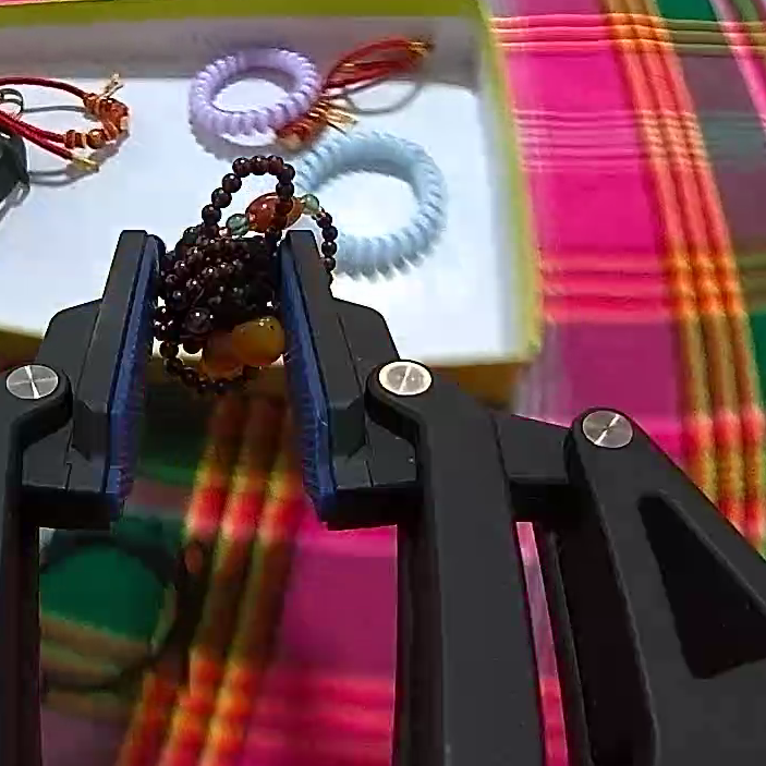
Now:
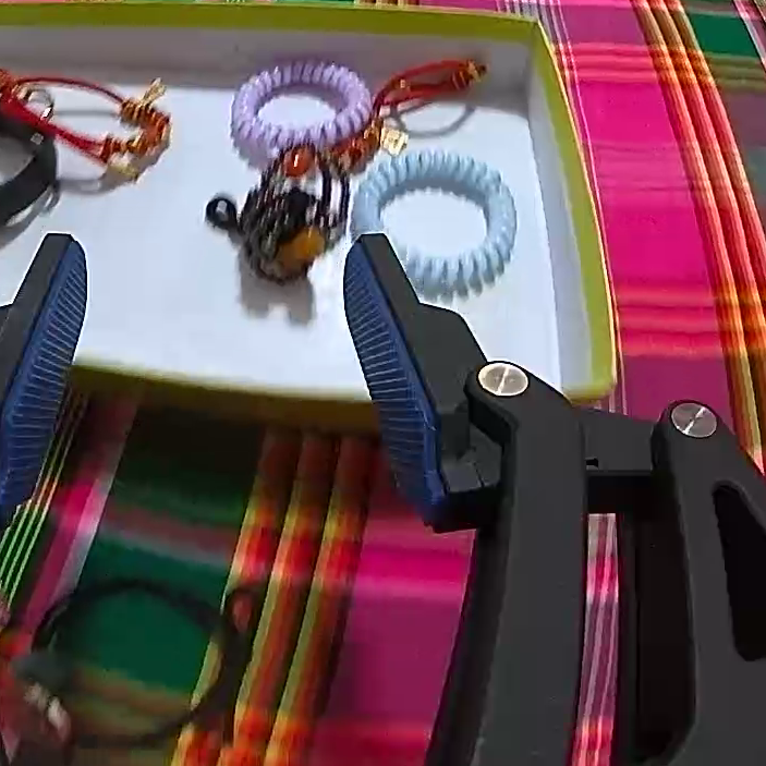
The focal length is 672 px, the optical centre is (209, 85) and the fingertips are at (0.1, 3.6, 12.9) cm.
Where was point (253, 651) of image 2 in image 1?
[205, 601]
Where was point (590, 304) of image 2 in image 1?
[521, 279]
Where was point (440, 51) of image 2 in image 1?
[388, 30]
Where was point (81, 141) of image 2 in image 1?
[45, 136]
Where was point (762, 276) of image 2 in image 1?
[715, 240]
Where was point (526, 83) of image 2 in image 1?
[474, 57]
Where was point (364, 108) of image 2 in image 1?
[311, 90]
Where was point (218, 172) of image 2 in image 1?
[178, 158]
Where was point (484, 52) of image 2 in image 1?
[431, 30]
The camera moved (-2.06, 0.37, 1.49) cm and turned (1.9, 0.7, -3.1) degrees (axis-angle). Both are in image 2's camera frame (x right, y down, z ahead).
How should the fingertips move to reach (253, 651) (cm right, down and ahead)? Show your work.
Match in image 1: (205, 601)
Lens distortion: too large to triangulate
Estimated depth ≈ 11.7 cm
Right of the camera ≈ 1.0 cm
Down from the camera ≈ 13.5 cm
From the fingertips = (right, down, depth) - fingertips = (1.0, 13.5, 11.7) - (0.1, 3.6, 12.9) = (0.9, 9.9, -1.2) cm
Would the fingertips close on that exact spot? no
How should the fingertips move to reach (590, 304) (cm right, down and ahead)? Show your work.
Match in image 1: (521, 279)
Lens distortion: too large to triangulate
Estimated depth ≈ 15.2 cm
Right of the camera ≈ 10.2 cm
Down from the camera ≈ 5.9 cm
From the fingertips = (right, down, depth) - fingertips = (10.2, 5.9, 15.2) - (0.1, 3.6, 12.9) = (10.1, 2.3, 2.3) cm
Would the fingertips close on that exact spot? no
